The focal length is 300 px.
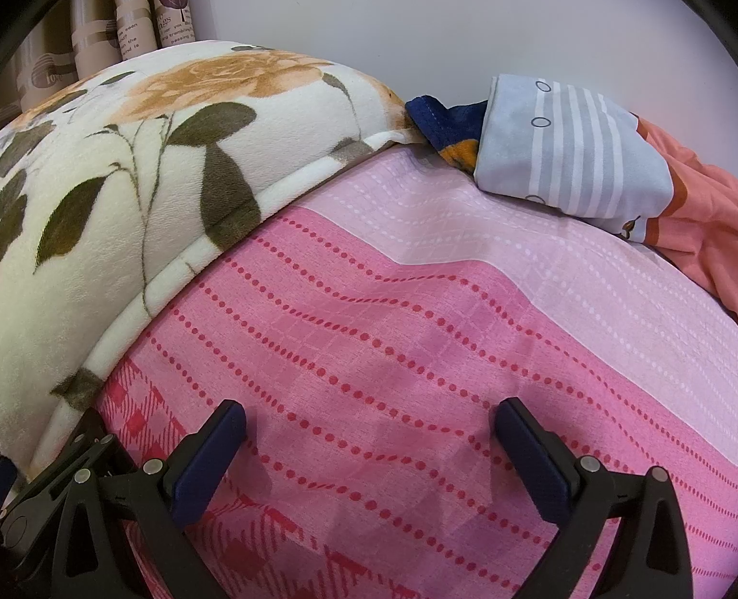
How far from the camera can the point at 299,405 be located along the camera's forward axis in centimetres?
10.0

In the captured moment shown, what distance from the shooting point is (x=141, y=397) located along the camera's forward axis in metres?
0.104

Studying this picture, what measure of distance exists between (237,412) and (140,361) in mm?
69

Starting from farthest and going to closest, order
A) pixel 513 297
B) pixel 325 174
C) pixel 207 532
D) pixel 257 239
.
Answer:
pixel 325 174 > pixel 257 239 > pixel 513 297 > pixel 207 532

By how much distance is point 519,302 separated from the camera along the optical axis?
128 mm

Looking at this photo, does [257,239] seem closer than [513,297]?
No

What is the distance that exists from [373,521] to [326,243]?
128 mm

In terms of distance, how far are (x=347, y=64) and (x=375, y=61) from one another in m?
0.047

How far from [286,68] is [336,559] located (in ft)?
0.949

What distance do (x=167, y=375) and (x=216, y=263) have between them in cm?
6.4

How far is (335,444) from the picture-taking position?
0.297 feet

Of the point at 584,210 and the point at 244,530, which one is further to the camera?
the point at 584,210

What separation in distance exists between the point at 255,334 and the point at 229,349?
14 mm

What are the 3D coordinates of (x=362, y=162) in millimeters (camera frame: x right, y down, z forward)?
(-5, -103, 205)

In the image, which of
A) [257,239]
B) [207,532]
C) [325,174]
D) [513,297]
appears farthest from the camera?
[325,174]

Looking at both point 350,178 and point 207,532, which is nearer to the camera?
point 207,532

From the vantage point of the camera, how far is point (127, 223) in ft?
0.341

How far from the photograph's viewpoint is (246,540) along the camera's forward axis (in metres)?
0.065

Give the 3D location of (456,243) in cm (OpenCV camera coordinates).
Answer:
(4.6, -2.9, 14.8)

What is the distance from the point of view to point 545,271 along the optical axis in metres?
0.141

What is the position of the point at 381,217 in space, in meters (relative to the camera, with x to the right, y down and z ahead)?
(0.007, -0.047, 0.167)

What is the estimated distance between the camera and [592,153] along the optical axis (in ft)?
0.462

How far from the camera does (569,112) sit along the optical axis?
0.153 meters
